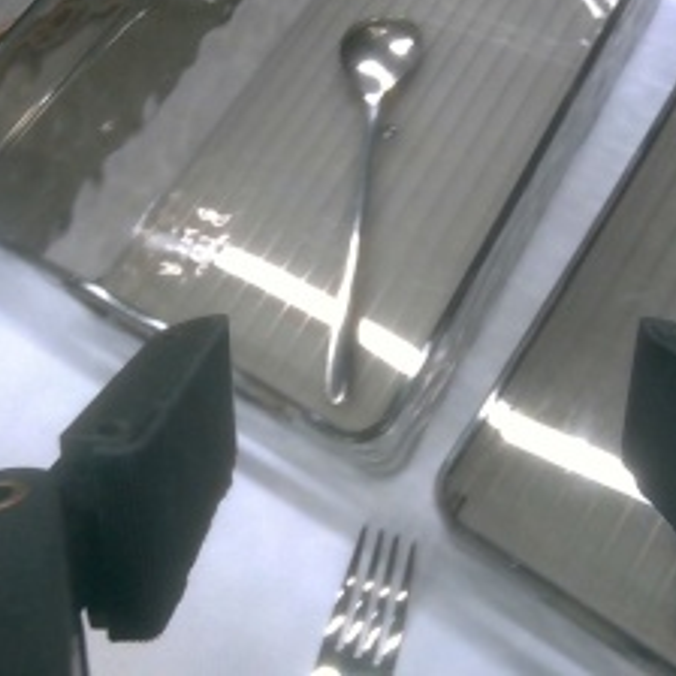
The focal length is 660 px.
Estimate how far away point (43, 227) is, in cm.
28.7
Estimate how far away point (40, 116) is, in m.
0.248
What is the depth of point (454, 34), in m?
0.302
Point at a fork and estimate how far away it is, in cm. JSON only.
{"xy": [369, 614], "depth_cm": 21.6}
